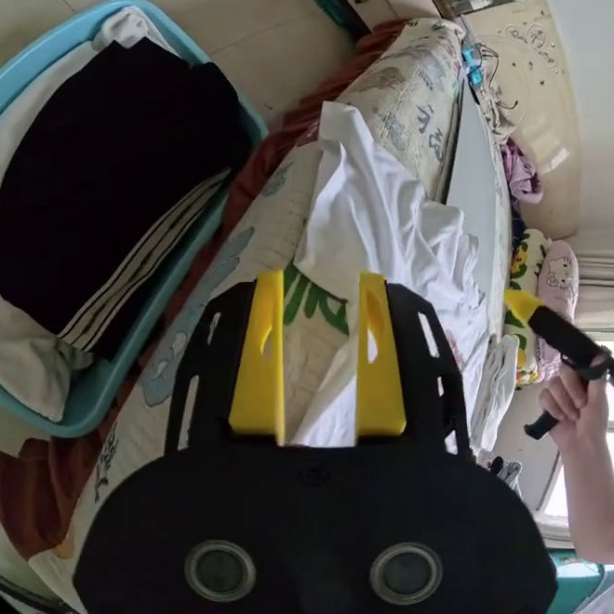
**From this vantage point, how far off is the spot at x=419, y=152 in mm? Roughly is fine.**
around 287 mm

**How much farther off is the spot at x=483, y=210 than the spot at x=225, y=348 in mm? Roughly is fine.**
around 418 mm

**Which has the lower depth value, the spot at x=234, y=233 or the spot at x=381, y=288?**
the spot at x=381, y=288

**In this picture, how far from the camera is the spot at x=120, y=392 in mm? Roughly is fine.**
around 225 mm

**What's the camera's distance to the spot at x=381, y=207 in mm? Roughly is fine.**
around 199 mm

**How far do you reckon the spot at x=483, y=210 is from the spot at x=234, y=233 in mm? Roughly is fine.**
around 588 mm

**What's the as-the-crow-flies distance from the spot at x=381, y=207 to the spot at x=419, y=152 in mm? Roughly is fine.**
around 175 mm

